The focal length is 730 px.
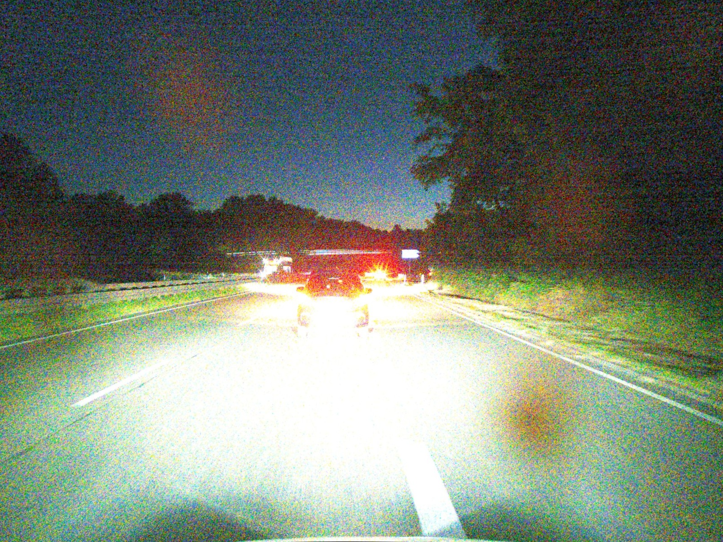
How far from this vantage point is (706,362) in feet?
40.9

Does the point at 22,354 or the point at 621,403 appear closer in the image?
the point at 621,403

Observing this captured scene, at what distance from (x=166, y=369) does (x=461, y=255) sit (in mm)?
43359

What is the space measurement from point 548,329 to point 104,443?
13616 mm

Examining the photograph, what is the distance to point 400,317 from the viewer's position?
25.0 m

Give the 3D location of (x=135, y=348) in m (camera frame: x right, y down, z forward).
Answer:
(-4.40, 1.44, 14.15)

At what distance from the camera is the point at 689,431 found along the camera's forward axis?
7259 millimetres

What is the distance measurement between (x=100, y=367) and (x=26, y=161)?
6471cm

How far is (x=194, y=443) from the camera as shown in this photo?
6456mm

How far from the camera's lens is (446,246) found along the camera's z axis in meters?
65.1

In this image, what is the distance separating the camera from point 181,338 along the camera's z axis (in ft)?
53.3

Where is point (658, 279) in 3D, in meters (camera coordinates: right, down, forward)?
(7.59, 0.21, 18.87)

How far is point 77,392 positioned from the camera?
9.09m

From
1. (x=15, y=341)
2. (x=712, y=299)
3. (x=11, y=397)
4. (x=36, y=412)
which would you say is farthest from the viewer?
(x=712, y=299)

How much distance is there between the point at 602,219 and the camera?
2225cm

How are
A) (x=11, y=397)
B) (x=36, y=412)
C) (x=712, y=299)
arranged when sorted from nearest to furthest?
(x=36, y=412), (x=11, y=397), (x=712, y=299)

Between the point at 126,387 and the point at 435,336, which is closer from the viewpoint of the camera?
the point at 126,387

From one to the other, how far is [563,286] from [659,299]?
9.29m

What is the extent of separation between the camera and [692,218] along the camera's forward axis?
18.3 metres

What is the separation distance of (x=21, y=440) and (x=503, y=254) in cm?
2919

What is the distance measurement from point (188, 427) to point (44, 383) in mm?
3617

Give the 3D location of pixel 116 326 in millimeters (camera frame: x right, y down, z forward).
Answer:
(-6418, 1375, 18953)

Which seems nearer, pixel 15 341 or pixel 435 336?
pixel 15 341
